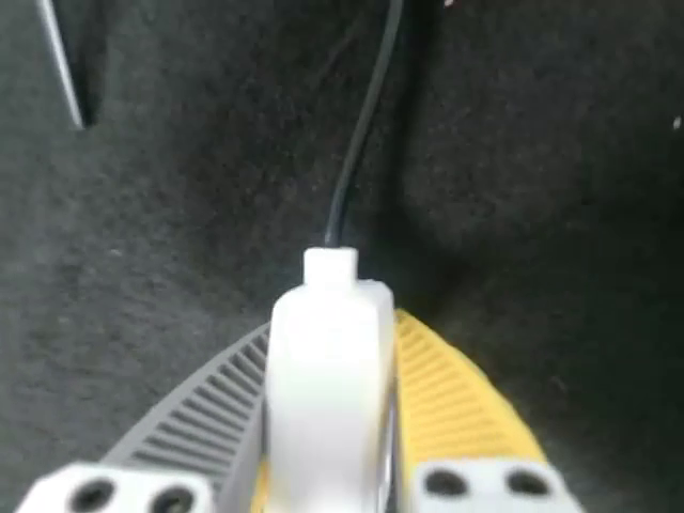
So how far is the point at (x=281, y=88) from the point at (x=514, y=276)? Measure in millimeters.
Roughly 66 mm in a straight line.
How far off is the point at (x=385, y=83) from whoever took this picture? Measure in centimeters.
That's 10.0 cm.
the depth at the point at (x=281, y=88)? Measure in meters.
It's 0.103 m away.
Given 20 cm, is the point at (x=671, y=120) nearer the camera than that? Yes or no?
yes
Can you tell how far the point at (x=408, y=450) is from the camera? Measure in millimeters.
Close to 84 mm.
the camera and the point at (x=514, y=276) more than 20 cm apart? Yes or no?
no
